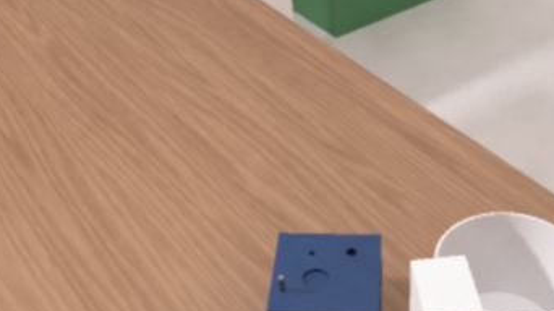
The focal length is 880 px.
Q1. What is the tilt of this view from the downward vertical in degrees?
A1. 53

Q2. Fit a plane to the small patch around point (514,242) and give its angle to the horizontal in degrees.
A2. 84

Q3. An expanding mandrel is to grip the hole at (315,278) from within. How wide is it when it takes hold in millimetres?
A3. 22

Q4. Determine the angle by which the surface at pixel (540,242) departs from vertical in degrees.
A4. 4

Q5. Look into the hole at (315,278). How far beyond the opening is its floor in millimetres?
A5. 3

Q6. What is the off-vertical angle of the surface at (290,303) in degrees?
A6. 88

